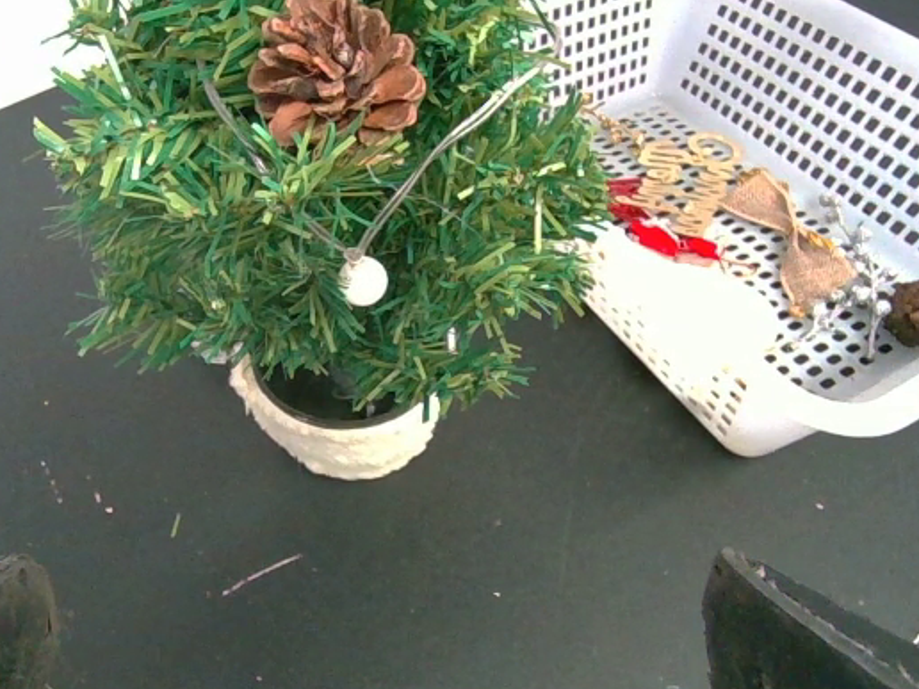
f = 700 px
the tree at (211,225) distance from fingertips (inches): 4.9
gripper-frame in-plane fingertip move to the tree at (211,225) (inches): left 1.9, then up 0.8
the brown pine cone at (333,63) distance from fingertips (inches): 4.9
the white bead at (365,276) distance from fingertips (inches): 5.1
